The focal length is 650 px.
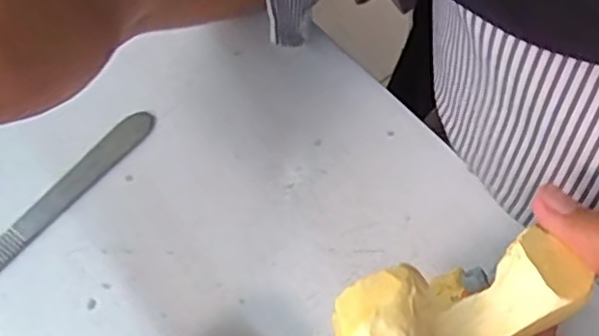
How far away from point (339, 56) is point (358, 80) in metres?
0.014

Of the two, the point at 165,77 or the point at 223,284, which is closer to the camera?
the point at 223,284

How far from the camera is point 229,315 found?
0.766 feet

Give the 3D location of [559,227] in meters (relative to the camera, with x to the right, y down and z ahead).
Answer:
(0.067, 0.015, 0.159)

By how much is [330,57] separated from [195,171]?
76 millimetres

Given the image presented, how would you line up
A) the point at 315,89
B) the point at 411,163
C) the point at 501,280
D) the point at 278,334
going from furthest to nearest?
1. the point at 315,89
2. the point at 411,163
3. the point at 278,334
4. the point at 501,280

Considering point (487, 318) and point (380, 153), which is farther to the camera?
point (380, 153)

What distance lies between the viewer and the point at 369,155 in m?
0.261

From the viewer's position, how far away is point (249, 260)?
0.243 metres

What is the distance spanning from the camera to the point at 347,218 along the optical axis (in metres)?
0.247

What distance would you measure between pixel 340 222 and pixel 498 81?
0.278 ft

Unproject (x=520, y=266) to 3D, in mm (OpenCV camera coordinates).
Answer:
(56, 25, 156)

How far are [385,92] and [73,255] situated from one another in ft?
0.452

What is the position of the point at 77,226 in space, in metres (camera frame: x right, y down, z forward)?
(-0.084, 0.023, 0.262)

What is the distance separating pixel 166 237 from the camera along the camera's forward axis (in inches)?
9.96

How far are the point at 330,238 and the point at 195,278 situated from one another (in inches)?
2.04

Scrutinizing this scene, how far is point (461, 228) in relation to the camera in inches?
9.32

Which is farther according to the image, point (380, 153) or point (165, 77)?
point (165, 77)

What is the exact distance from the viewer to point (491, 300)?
0.529 ft

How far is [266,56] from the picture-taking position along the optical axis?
0.298 meters

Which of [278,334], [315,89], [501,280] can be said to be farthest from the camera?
[315,89]

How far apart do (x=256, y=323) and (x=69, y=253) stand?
78 mm

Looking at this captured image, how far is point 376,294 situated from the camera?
5.52 inches
